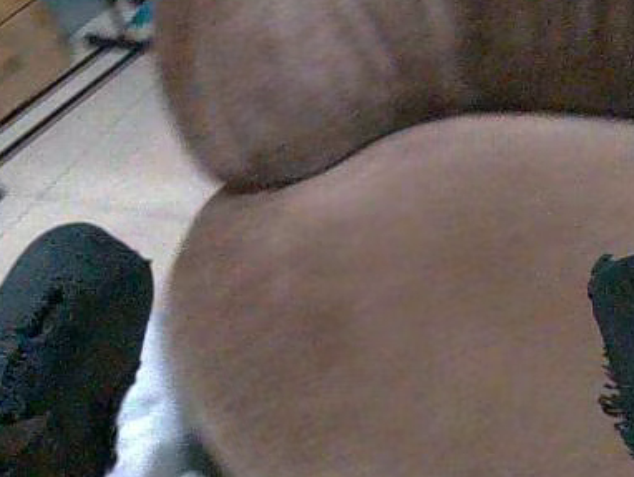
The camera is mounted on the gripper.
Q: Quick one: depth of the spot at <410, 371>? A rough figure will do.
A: Around 505 mm.
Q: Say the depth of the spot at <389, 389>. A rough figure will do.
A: I'd estimate 501 mm.
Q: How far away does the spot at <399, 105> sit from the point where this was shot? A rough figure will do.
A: Maybe 761 mm.
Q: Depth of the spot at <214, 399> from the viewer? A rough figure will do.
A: Looks like 571 mm.
